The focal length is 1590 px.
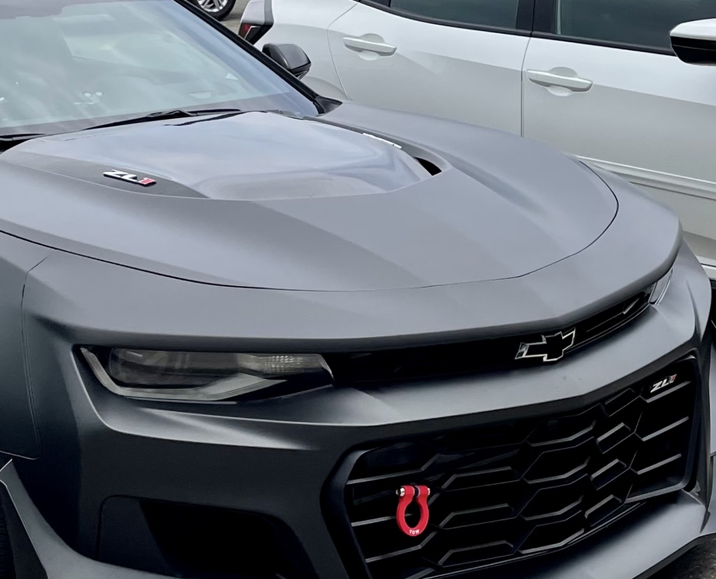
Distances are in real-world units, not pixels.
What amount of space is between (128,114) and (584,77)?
7.76 feet

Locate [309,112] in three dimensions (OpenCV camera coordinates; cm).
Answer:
(-14, -50, 450)

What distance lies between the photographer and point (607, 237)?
370 cm

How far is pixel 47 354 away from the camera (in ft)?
9.77

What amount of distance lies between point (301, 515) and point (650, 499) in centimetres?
97

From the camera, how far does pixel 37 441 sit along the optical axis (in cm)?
297

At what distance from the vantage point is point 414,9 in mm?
6731

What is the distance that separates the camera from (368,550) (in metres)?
3.07

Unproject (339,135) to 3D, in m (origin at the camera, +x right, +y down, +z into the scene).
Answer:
(-0.05, -0.40, 4.18)

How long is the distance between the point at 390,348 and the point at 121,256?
574mm

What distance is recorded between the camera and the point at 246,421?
9.70 feet

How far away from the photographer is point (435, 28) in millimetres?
6586

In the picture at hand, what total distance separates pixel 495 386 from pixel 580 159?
206 centimetres

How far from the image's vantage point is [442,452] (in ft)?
10.1

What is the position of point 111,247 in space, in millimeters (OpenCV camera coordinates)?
(-499, -84, 3192)

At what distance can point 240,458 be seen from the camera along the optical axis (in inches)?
115

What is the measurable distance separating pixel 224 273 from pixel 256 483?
0.44m

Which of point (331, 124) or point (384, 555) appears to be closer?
point (384, 555)

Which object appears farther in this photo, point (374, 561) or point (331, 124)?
point (331, 124)

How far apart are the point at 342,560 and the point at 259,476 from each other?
0.24m
